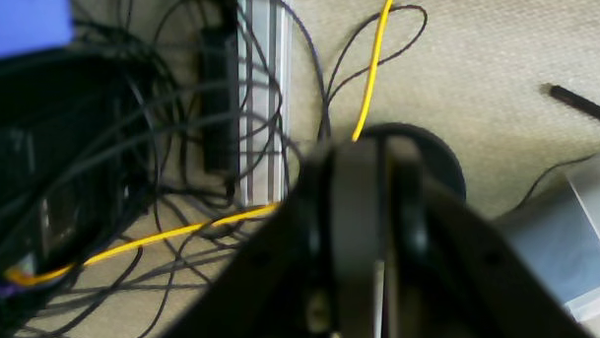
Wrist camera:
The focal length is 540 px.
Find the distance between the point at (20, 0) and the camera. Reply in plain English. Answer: The camera depth at the point at (20, 0) is 8.4 inches.
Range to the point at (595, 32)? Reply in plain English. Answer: The camera's distance to the point at (595, 32) comes out to 26.8 inches.
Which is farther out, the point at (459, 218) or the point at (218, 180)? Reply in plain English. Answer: Between the point at (459, 218) and the point at (218, 180), the more distant from the lens is the point at (218, 180).
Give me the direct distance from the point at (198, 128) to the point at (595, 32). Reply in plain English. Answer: The real-world distance between the point at (198, 128) and the point at (595, 32) is approximately 21.9 inches.
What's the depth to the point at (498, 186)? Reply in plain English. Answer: The camera depth at the point at (498, 186) is 30.5 inches.
